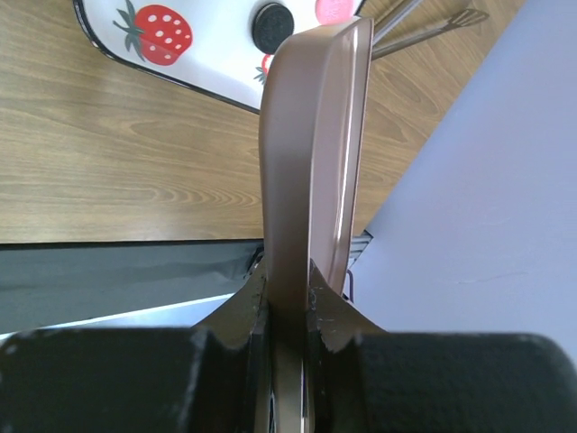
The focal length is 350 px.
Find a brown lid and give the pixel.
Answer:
(311, 153)

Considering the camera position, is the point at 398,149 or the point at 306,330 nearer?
the point at 306,330

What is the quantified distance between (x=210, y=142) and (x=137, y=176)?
3.46 inches

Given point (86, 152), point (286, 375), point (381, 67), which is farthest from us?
point (381, 67)

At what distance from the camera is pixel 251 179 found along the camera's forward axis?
19.05 inches

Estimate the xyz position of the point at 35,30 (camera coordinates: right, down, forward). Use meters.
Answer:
(-0.179, -0.132, 0.245)

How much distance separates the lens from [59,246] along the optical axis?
364mm

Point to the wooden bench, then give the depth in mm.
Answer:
[117,171], 351 mm

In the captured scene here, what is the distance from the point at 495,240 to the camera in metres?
0.724

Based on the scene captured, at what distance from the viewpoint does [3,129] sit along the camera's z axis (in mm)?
268

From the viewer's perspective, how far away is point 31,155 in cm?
29.2

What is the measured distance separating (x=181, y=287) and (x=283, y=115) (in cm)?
50.2

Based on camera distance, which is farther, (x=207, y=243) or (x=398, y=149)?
(x=398, y=149)

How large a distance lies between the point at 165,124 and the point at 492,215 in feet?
2.188

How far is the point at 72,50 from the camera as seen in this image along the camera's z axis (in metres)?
0.265

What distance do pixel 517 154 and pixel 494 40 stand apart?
0.747ft

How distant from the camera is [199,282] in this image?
557mm

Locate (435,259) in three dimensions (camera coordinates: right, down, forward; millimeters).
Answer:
(328, 92, 804)

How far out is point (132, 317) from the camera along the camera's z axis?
50.5 cm
